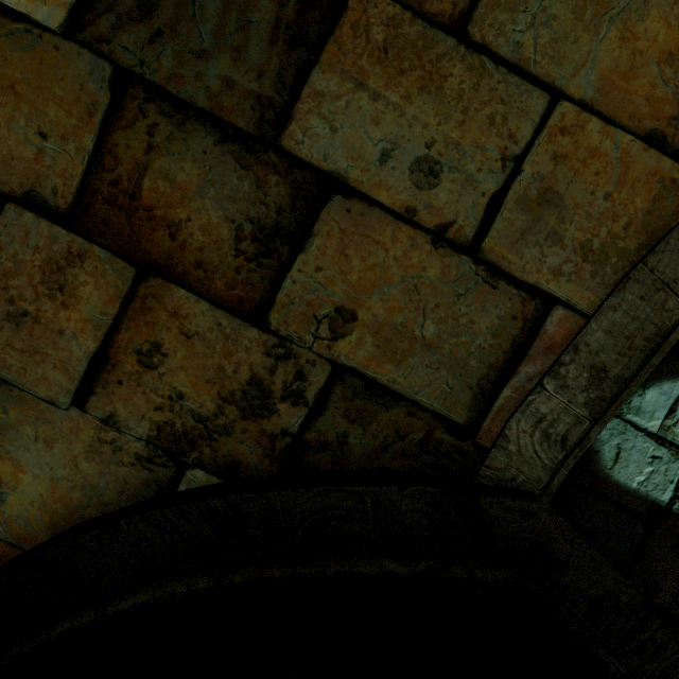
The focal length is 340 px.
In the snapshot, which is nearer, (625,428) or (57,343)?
(57,343)

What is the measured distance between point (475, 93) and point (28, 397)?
220cm

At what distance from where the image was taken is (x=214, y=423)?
1445mm

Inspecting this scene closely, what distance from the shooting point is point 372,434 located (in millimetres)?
1460

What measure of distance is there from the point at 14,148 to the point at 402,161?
4.99 ft

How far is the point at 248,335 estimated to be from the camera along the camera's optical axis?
1.41 meters

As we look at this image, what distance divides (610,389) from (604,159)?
941mm

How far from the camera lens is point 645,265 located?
1.39m

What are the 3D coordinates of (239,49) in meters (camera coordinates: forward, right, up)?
(1.30, -0.39, 1.11)

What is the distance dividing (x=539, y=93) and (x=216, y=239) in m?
1.40

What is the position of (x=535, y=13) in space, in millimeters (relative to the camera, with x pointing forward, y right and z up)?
(1307, 753, 1256)

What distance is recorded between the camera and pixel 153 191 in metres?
1.35

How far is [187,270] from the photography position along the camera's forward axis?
1.38 metres

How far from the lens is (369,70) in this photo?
1.32 meters

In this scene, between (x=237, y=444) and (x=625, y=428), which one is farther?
(x=625, y=428)

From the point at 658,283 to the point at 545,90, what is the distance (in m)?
0.90

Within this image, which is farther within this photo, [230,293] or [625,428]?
[625,428]

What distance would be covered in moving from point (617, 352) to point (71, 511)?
2.43m

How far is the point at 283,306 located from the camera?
4.60 ft

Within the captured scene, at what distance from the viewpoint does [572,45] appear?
1320 millimetres

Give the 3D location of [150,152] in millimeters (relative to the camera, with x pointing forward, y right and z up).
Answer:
(1335, -745, 736)
